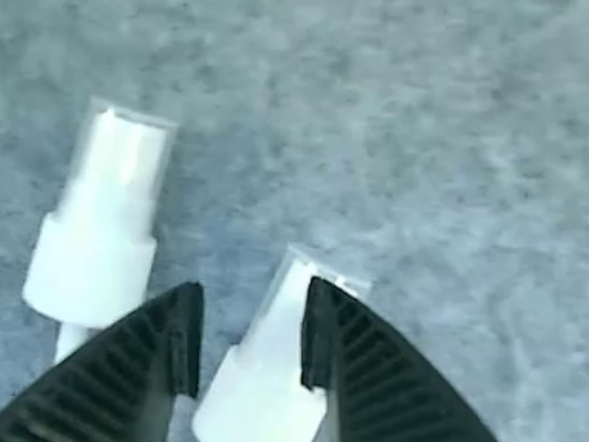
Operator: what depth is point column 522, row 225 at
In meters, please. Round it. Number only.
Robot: 0.13
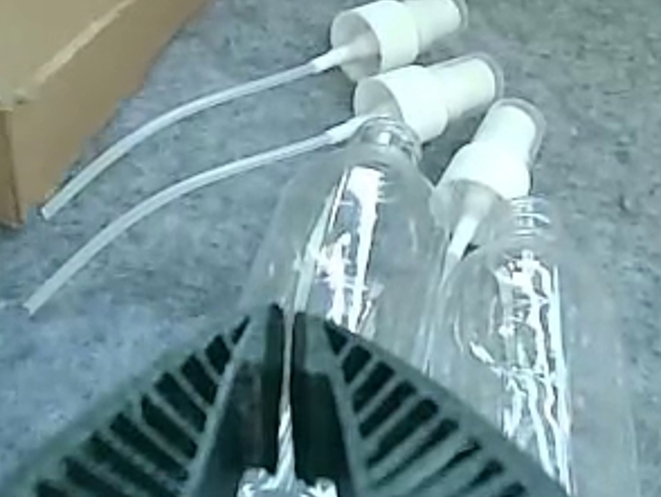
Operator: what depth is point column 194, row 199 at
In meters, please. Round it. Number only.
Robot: 0.26
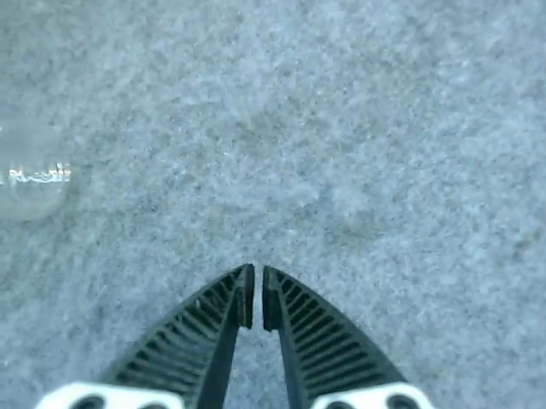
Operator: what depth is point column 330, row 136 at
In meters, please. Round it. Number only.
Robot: 0.16
